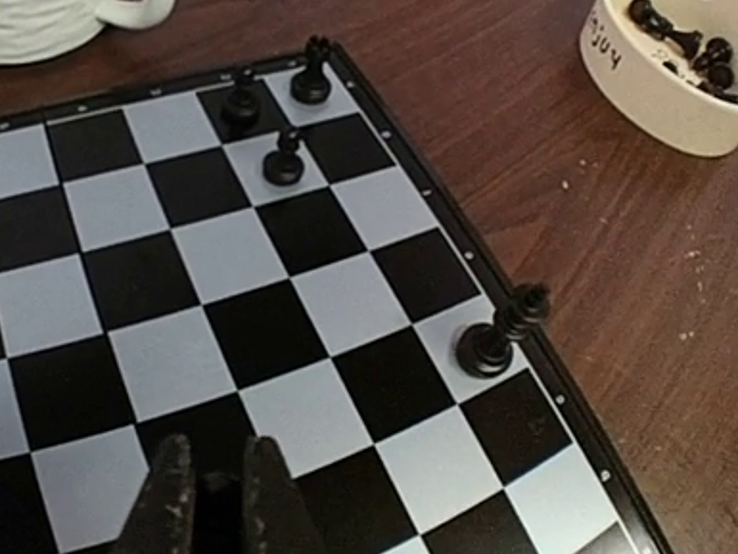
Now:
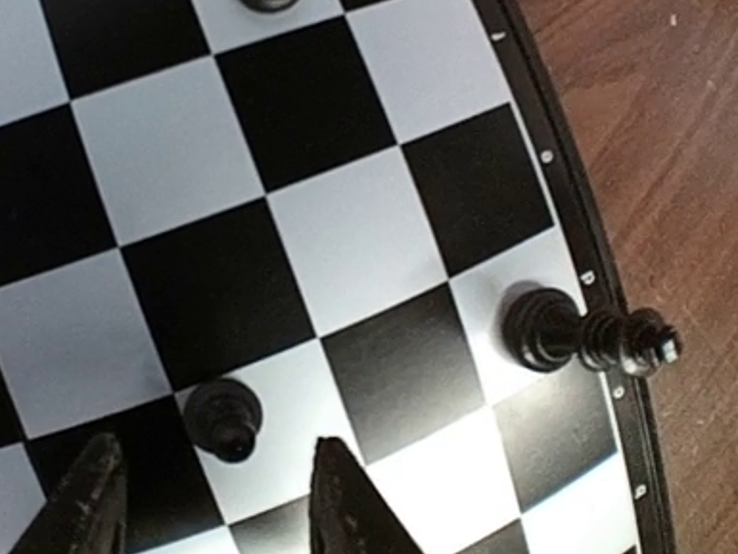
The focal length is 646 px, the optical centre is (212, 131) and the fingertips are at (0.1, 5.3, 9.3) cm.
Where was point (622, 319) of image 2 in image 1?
[514, 296]
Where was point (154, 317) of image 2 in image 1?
[224, 344]
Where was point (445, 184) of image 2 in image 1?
[402, 272]
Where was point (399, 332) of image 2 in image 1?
[384, 355]
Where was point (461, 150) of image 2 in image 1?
[410, 253]
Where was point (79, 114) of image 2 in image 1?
[176, 236]
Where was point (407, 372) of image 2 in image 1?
[394, 380]
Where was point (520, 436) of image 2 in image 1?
[489, 426]
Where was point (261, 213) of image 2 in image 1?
[288, 288]
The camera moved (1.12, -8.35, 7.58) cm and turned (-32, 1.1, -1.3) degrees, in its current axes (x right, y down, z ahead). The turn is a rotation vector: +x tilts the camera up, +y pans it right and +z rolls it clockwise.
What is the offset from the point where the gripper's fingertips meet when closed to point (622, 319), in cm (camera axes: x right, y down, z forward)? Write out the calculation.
Same point in image 1: (514, 296)
Lens distortion: large, but it has little effect on this depth
With the camera's turn undone = (514, 296) rotated by (32, -1.1, 1.3) degrees = (503, -68)
Shift in y = -68 - 319 = -387 px
Pixels from centre = -68 - 131 = -199 px
Depth = (focal length * move down - pixels from centre * move ahead) / shift = (646 * (-8.35) - (-199) * 7.58) / (-387) = (-5394.1 - (-1508.42)) / (-387) = -3885.68 / (-387) = 10.0 cm
Right of the camera ~ 7.6 cm
Down from the camera ~ 3.5 cm
Offset = (right, down, depth) - fingertips = (7.6, 3.5, 10.0) - (0.1, 5.3, 9.3) = (7.5, -1.8, 0.7) cm
Between the fingers? no
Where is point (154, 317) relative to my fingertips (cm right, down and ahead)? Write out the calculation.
Same point in image 1: (224, 344)
Lens distortion: small
With the camera's turn undone = (224, 344) rotated by (32, -1.1, 1.3) degrees = (211, -27)
Shift in y = -27 - 317 = -344 px
Pixels from centre = -27 - 131 = -158 px
Depth = (focal length * move down - pixels from centre * move ahead) / shift = (646 * (-8.35) - (-158) * 7.58) / (-344) = (-5394.1 - (-1197.64)) / (-344) = -4196.46 / (-344) = 12.2 cm
Right of the camera = (x - centre x) * depth / focal length = (154 - 212) * 12.2 / 646 = -1.1 cm
Down from the camera = (y - centre y) * depth / focal length = (317 - 131) * 12.2 / 646 = 3.5 cm
Offset = (right, down, depth) - fingertips = (-1.1, 3.5, 12.2) - (0.1, 5.3, 9.3) = (-1.2, -1.8, 2.9) cm
Between the fingers? no
